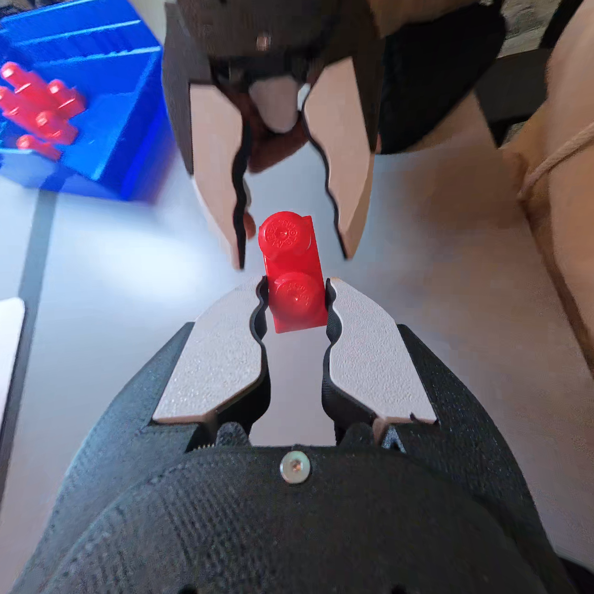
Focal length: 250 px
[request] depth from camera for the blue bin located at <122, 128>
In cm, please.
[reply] 30.0 cm
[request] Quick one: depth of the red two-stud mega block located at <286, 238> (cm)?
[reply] 12.2 cm
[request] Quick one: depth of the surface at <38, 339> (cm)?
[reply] 32.3 cm
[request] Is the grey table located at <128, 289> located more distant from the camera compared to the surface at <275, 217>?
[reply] yes
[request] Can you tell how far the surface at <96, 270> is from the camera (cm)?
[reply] 32.7 cm
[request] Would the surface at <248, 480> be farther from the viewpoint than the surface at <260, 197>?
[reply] no
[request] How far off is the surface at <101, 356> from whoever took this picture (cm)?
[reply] 28.8 cm
